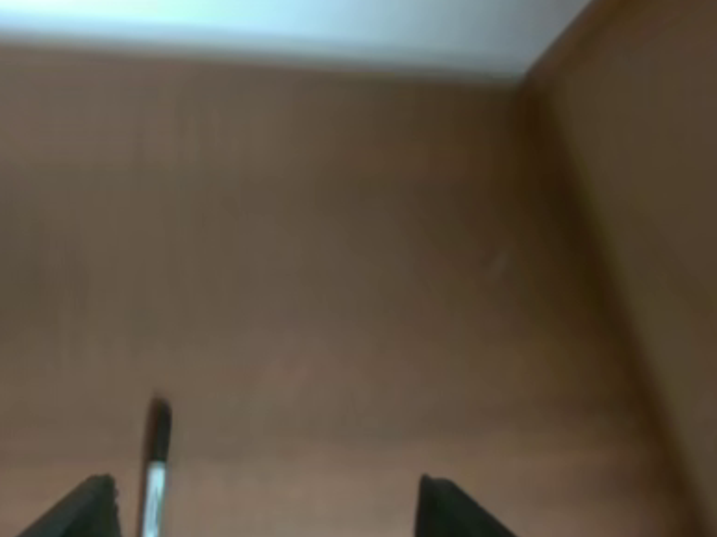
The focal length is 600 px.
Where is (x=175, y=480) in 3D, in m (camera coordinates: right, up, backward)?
(-0.135, -0.157, -0.424)

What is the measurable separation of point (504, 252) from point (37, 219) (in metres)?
0.45

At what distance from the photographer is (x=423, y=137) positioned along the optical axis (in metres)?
0.67

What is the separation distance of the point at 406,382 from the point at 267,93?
1.065 ft

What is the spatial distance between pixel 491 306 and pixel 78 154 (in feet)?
1.35

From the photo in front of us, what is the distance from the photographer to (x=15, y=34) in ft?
1.75

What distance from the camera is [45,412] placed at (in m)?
0.41

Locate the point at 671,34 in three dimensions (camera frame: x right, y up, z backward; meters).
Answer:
(0.287, 0.218, -0.611)

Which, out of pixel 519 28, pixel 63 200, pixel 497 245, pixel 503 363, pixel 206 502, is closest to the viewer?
pixel 206 502

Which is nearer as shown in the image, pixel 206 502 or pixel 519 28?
pixel 206 502

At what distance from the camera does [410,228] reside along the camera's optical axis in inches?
24.10

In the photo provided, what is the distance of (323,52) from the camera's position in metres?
0.66

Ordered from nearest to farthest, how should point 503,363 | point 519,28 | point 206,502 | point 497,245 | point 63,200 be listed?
point 206,502, point 63,200, point 503,363, point 497,245, point 519,28

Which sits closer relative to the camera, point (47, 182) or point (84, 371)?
point (84, 371)

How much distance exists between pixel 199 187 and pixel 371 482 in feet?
0.97

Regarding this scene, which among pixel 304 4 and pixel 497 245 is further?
pixel 497 245

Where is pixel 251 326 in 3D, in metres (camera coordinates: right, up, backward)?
(-0.092, -0.049, -0.501)

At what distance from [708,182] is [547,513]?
32.7cm

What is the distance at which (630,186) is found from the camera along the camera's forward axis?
0.66 meters

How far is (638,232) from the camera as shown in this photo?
65.3 centimetres

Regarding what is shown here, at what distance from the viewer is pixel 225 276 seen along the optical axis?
0.51 meters

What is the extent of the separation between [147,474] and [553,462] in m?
0.35

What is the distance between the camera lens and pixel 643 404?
62.3 centimetres
